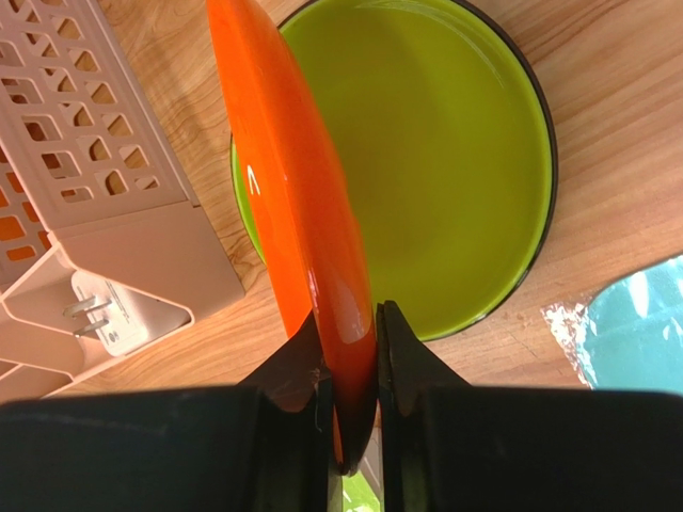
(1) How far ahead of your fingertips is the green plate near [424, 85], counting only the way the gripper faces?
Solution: 8.8 centimetres.
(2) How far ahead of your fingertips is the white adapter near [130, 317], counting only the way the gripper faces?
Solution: 4.8 centimetres.
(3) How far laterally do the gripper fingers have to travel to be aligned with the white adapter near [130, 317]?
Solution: 12.4 centimetres left.
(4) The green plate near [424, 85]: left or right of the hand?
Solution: Right.
